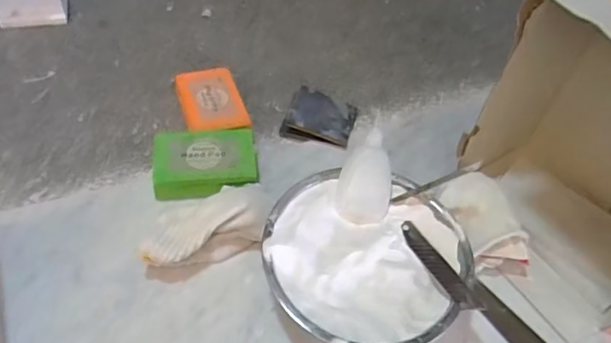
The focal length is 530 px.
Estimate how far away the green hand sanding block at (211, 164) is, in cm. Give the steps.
Endpoints: (151, 166), (257, 161)
Real span: about 9.9 cm
Span in the image = sqrt((257 - 151)^2 + (166 - 161)^2) = 106 px
Distance = focal length * real span / span in the image = 530 * 9.9 / 106 = 49.5 cm
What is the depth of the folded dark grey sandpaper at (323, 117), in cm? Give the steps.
Endpoints: (289, 106), (352, 129)
Real span: about 7.3 cm
Span in the image = sqrt((352 - 289)^2 + (129 - 106)^2) = 67 px
Distance = focal length * real span / span in the image = 530 * 7.3 / 67 = 57.7 cm
